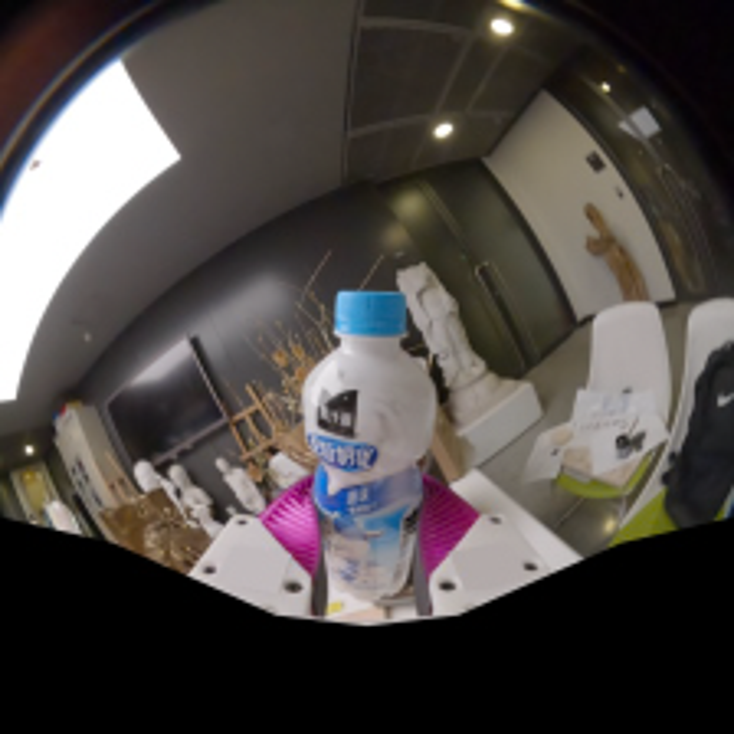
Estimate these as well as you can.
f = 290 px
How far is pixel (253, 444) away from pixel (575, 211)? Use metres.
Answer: Around 4.26 meters.
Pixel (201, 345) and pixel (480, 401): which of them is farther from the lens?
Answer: That's pixel (201, 345).
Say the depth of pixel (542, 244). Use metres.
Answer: About 3.06 meters from the camera.
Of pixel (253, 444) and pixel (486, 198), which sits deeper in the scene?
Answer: I think pixel (486, 198).
